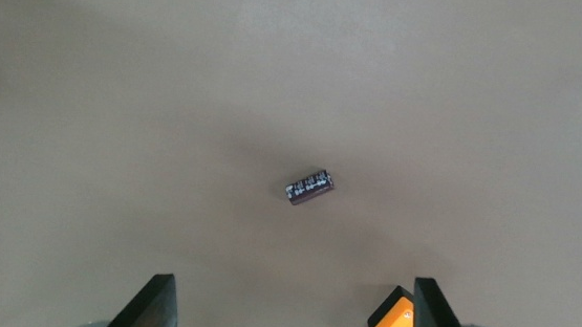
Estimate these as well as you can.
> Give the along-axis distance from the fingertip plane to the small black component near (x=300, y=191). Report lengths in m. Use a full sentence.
For the fingertips to be even with the small black component near (x=300, y=191), the arm must advance 0.385 metres.
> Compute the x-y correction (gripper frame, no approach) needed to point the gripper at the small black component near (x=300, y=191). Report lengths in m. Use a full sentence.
The sideways and vertical offset from the gripper's axis to the small black component near (x=300, y=191) is 0.020 metres left and 0.055 metres down.
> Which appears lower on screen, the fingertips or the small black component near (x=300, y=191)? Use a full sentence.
The fingertips are lower in the photo.
